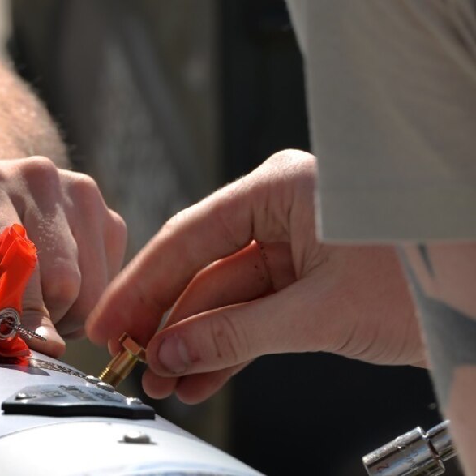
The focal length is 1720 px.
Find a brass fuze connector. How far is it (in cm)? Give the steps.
Location: (123, 361)
Edge pixels: (107, 383), (136, 343)
Size in the image = √((136 − 107)² + (383 − 343)²) = 49 px
Real size ≈ 2.3 cm
Depth = focal length × real size / size in the image = 1720 × 2.3 / 49 = 80.7 cm
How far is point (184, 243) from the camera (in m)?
0.801
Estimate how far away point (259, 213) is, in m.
0.798
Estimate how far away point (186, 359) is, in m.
0.806
